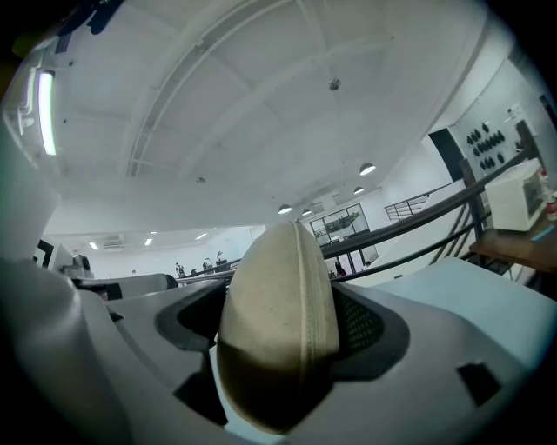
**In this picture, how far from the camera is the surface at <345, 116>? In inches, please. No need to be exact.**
Approx. 99 inches.

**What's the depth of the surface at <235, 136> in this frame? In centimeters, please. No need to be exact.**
Approx. 251 centimeters.

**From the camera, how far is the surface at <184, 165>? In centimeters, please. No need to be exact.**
Approx. 259 centimeters.

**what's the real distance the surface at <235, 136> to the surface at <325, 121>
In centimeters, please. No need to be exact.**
Approx. 213 centimeters.

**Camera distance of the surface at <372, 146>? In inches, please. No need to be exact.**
Approx. 143 inches.

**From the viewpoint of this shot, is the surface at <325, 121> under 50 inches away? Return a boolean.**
False

